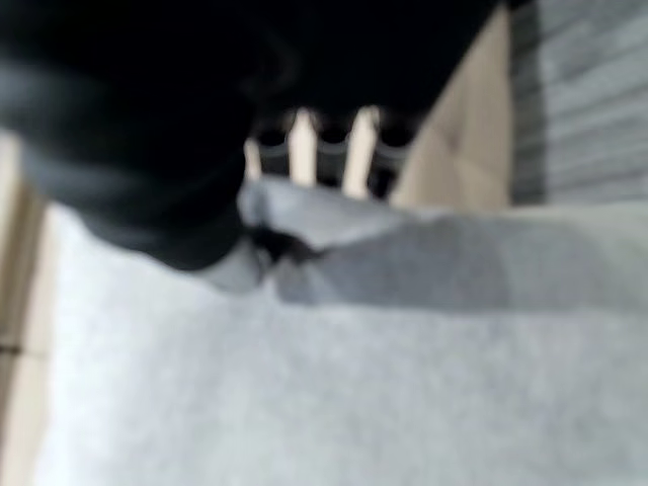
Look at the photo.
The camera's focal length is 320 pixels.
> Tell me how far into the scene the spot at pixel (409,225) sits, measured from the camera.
Around 12.0 centimeters.
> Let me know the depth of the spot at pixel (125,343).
Around 11.5 centimeters.
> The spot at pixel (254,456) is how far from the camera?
Around 10.0 centimeters.
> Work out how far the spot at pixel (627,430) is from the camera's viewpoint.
Around 9.1 centimeters.
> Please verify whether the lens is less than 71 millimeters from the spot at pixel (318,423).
No.
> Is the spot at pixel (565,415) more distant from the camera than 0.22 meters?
No.
